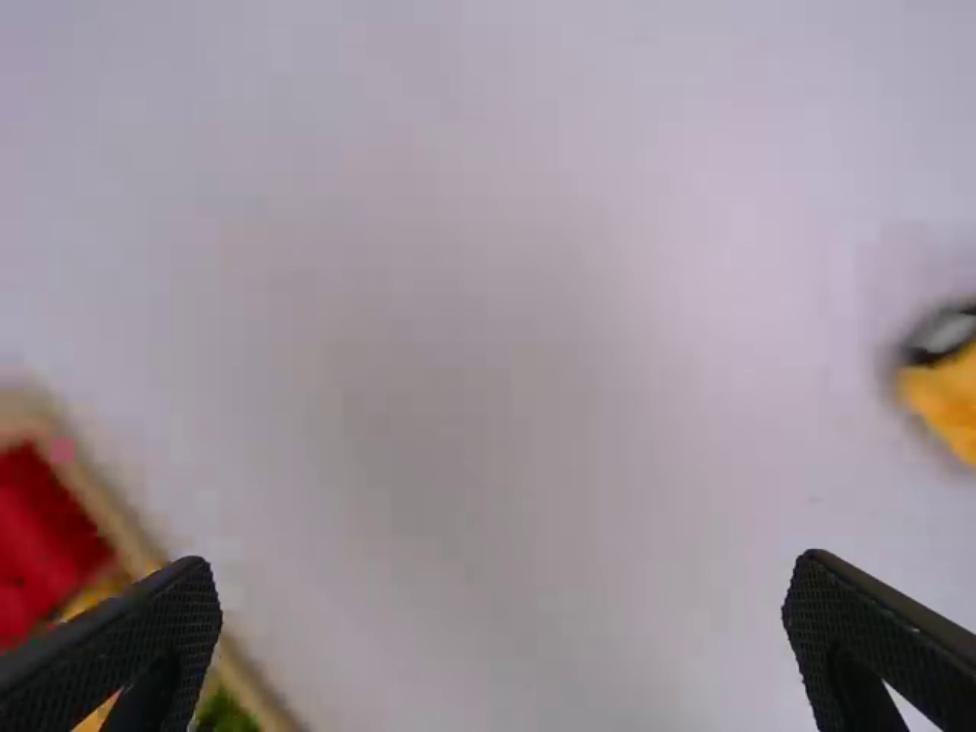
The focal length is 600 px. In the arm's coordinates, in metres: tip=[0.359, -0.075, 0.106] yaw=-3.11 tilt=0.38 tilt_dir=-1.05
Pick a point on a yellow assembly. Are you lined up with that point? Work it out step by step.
Yellow assembly: at (943, 383)
Spot straight below the gripper: (569, 421)
Error right in the picture: about 0.117 m
Error up in the picture: about 0.019 m
Picture right, in the arm's axes = (cos(yaw), sin(yaw)) = (cos(-3.11), sin(-3.11)) = (-1.000, -0.032)
Picture up, in the arm's axes = (-sin(yaw), cos(yaw)) = (0.032, -1.000)
Move = error right * picture right + error up * picture up = 0.117 * (-1.000, -0.032) + 0.019 * (0.032, -1.000) = (-0.116, -0.023) m
Target = tip + move = (0.359, -0.075) + (-0.116, -0.023) = (0.243, -0.098) m
Length of the move = sqrt((-0.116)^2 + (-0.023)^2) = 0.118 m
Lined up (within 0.02 m)? 0.118 >= 0.02, so no
